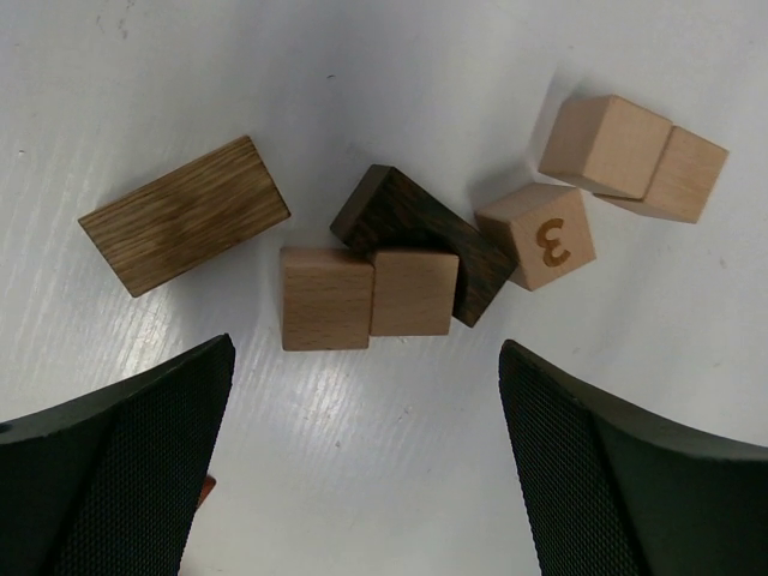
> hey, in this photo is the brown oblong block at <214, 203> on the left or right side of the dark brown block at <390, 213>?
Left.
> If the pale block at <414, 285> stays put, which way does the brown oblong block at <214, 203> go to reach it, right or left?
Right.
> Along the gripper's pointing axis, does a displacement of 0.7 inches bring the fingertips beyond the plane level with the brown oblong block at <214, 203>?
No.
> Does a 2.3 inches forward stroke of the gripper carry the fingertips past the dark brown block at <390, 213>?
Yes.
